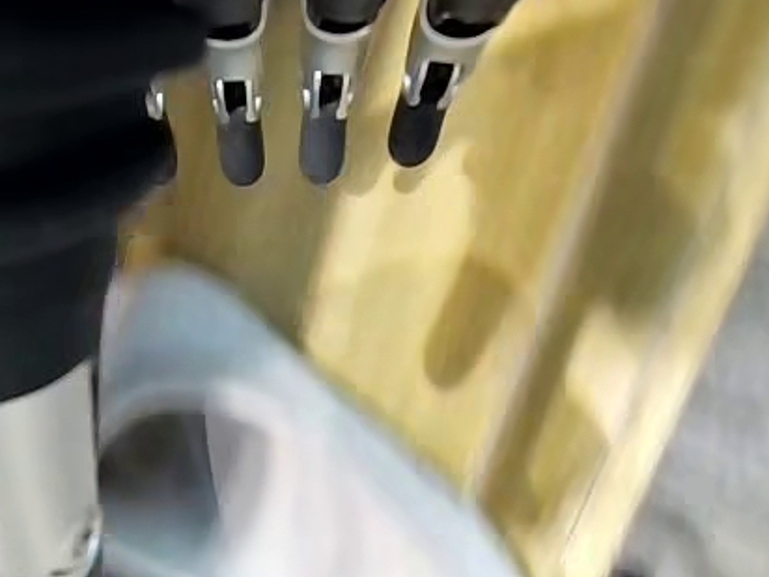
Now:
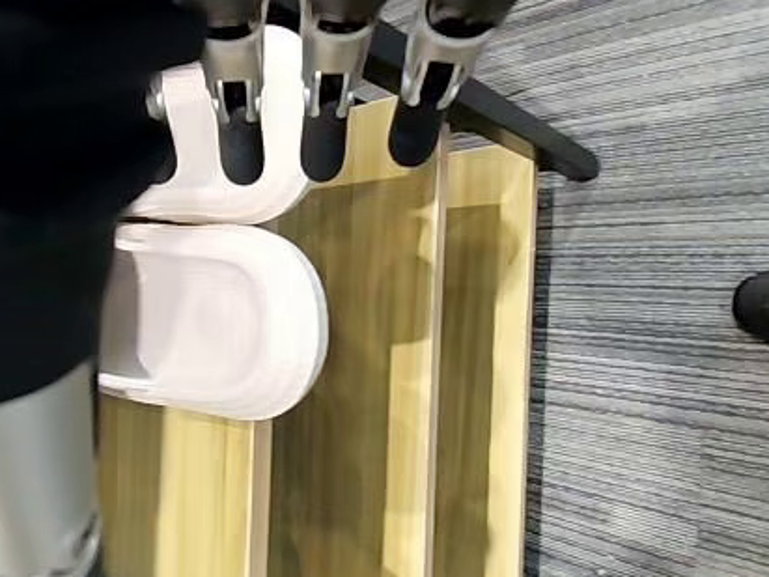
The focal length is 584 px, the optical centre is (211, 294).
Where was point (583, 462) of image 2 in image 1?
out of view
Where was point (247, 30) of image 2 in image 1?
on the gripper
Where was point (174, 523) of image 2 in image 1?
hidden
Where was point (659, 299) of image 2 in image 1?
out of view
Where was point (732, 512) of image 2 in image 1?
out of view
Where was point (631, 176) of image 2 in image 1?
out of view
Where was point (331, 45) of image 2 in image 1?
on the gripper
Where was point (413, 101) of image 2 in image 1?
on the gripper
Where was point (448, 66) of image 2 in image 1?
on the gripper
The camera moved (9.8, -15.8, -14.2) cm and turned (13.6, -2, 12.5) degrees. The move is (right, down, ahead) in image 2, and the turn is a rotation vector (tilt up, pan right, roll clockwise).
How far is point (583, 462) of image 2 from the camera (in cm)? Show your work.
Match in image 1: out of view, so can't triangulate
Estimated depth ~ 58.5 cm
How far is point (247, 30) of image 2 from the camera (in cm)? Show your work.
Match in image 1: it moves with the camera, so can't triangulate
Estimated depth ~ 12.9 cm
